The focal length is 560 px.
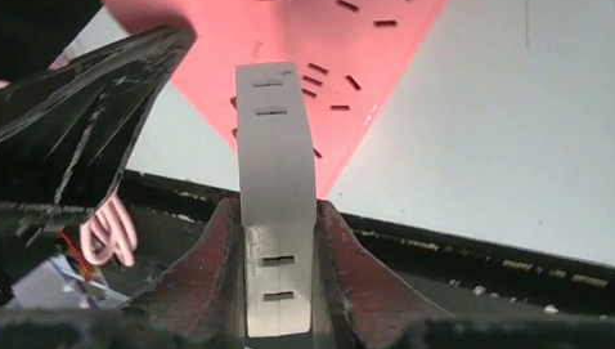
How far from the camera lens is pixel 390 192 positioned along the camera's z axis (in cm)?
27.1

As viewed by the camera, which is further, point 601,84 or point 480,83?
point 480,83

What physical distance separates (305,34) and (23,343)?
0.566ft

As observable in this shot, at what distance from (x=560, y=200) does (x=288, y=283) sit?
138 mm

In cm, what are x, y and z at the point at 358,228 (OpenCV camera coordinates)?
(2.7, 2.9, 30.5)

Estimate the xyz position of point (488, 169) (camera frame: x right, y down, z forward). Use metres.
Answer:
(0.075, -0.002, 0.234)

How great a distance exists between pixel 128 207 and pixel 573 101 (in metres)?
0.323

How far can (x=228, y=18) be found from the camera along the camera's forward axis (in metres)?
0.197

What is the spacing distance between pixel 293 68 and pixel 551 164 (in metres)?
0.123

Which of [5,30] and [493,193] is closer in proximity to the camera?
[5,30]

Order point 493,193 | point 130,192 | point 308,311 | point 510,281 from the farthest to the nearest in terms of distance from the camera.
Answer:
point 130,192, point 510,281, point 493,193, point 308,311

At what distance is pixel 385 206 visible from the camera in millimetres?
279

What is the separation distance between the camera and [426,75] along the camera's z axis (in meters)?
0.224

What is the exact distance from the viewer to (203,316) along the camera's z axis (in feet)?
0.251

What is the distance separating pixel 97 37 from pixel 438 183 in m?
0.216

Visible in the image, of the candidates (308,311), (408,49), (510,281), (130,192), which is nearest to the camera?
(308,311)

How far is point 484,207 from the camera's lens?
0.247 metres

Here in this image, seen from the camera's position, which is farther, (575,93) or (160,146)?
(160,146)

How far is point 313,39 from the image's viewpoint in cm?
19.5

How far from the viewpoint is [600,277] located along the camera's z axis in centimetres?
23.9

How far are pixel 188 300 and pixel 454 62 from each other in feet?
0.540

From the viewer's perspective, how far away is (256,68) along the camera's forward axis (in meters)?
0.145

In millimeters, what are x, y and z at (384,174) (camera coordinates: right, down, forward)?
(36, 0, 267)
